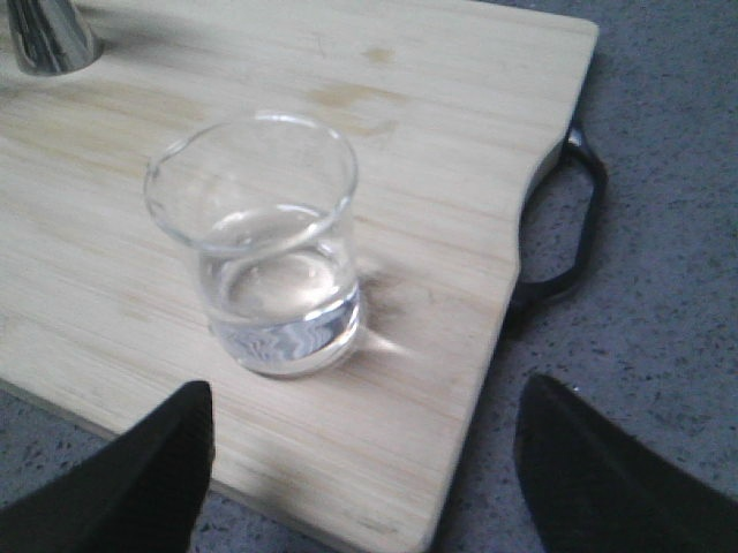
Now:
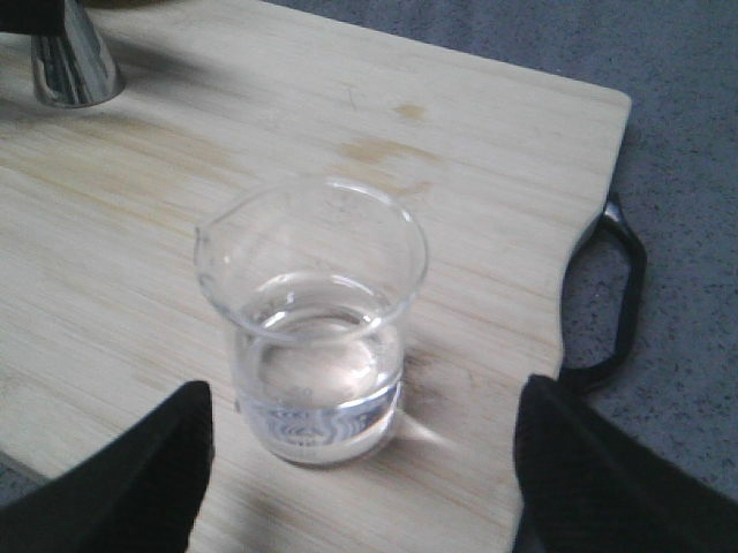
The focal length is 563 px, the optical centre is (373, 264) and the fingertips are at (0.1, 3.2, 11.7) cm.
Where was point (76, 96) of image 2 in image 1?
[56, 64]
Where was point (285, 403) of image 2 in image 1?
[248, 319]
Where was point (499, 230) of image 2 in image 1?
[462, 162]
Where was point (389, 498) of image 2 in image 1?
[352, 401]
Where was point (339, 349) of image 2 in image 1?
[292, 266]
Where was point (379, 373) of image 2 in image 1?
[332, 287]
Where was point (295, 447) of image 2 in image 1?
[263, 360]
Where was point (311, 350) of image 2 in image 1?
[266, 268]
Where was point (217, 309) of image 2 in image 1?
[177, 237]
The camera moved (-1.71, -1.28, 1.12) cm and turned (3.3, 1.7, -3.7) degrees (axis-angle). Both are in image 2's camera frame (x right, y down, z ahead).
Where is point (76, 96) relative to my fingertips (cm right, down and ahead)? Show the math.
Same point in image 1: (56, 64)
Lens distortion: small
With the camera's turn undone = (56, 64) rotated by (-3.3, -1.7, 3.7) degrees = (53, 76)
Shift in x = 53 - 76 = -23 px
Pixels from centre = 53 - 373 = -320 px
Depth = (focal length · move right - pixels from centre · move ahead) / shift = (563 · (-1.71) - (-320) · 1.12) / (-23) = (-962.73 - (-358.4)) / (-23) = -604.33 / (-23) = 26.3 cm
Right of the camera ≈ -13.7 cm
Down from the camera ≈ -7.8 cm
Offset = (right, down, depth) - fingertips = (-13.7, -7.8, 26.3) - (0.1, 3.2, 11.7) = (-13.8, -11.0, 14.6) cm
Between the fingers? no
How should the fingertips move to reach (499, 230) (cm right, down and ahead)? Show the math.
Same point in image 1: (462, 162)
Lens distortion: small
With the camera's turn undone = (462, 162) rotated by (-3.3, -1.7, 3.7) degrees = (450, 201)
Shift in x = 450 - 499 = -49 px
Pixels from centre = 450 - 373 = 77 px
Depth = (focal length · move right - pixels from centre · move ahead) / shift = (563 · (-1.71) - 77 · 1.12) / (-49) = (-962.73 - 86.24) / (-49) = -1048.97 / (-49) = 21.4 cm
Right of the camera = (x - centre x) · depth / focal length = (499 - 373) · 21.4 / 563 = 4.8 cm
Down from the camera = (y - centre y) · depth / focal length = (230 - 264) · 21.4 / 563 = -1.3 cm
Offset = (right, down, depth) - fingertips = (4.8, -1.3, 21.4) - (0.1, 3.2, 11.7) = (4.7, -4.5, 9.7) cm
Between the fingers? no
